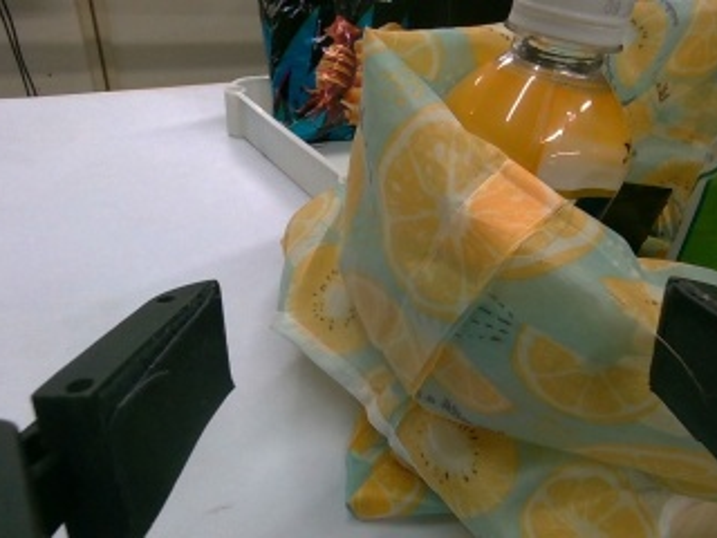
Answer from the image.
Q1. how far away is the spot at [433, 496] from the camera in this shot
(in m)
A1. The depth is 0.167 meters.

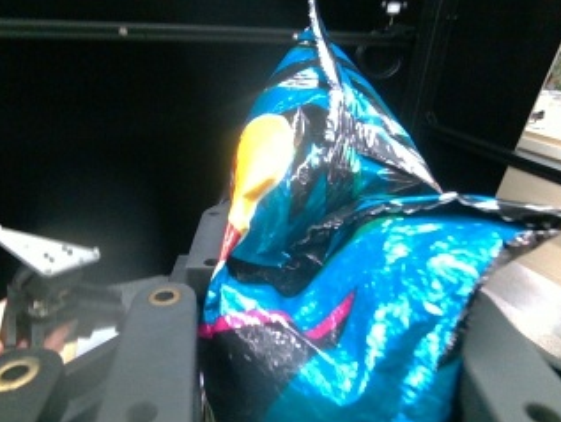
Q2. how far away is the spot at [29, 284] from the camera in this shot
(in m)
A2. The depth is 0.336 meters.

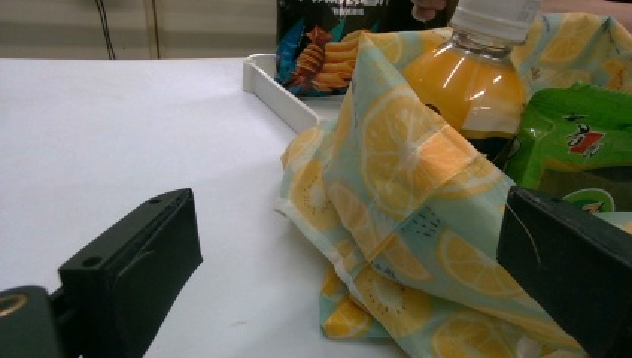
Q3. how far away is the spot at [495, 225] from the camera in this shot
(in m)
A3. The depth is 0.109 meters.

